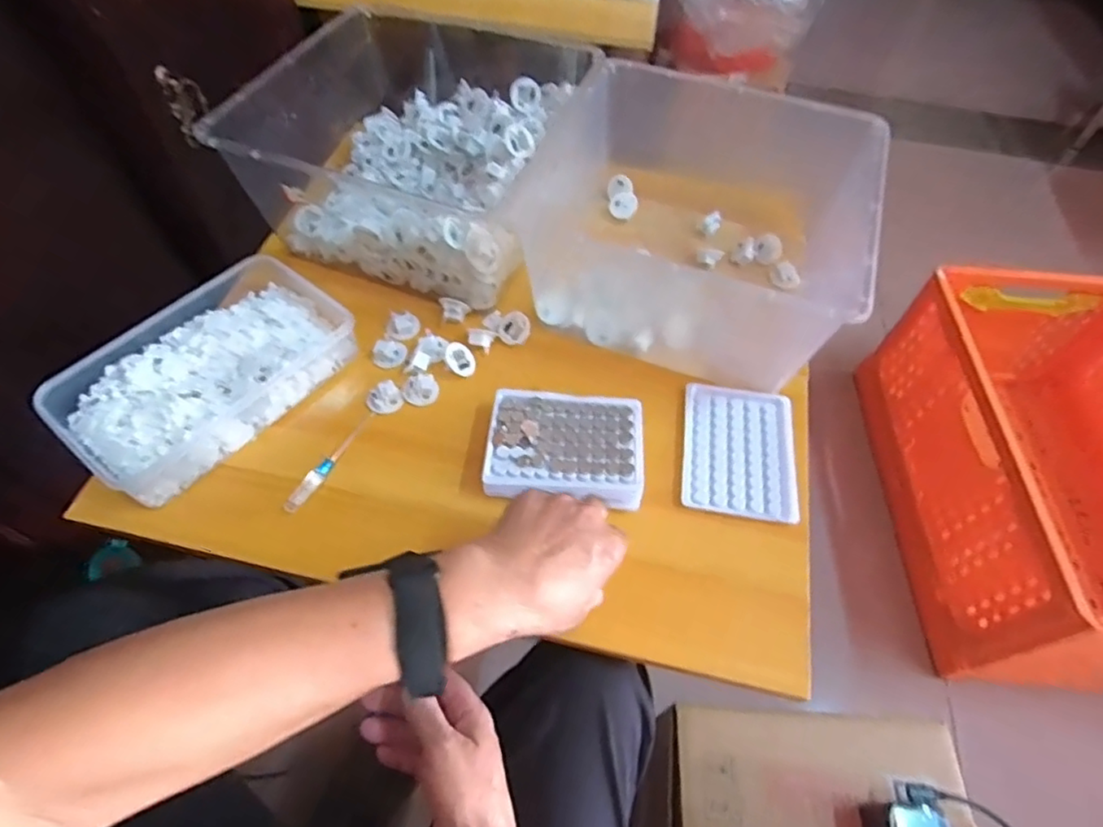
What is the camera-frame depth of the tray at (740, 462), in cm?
55.4
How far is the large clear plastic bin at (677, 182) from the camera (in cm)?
62.4
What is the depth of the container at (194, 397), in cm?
56.4
